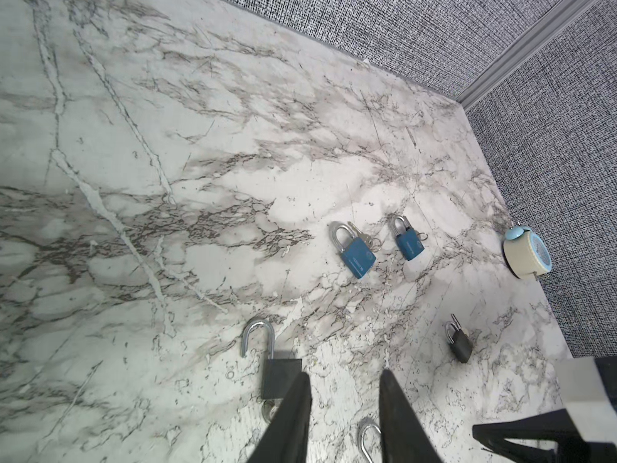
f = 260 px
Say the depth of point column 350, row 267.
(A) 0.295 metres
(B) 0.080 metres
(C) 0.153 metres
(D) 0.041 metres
A
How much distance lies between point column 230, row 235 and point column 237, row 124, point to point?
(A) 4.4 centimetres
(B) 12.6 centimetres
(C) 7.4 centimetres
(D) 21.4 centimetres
B
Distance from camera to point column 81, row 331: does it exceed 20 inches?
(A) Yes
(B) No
B
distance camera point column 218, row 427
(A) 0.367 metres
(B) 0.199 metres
B
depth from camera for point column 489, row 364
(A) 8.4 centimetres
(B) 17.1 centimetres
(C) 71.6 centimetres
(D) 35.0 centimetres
D
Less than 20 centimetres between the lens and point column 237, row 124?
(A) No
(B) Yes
A
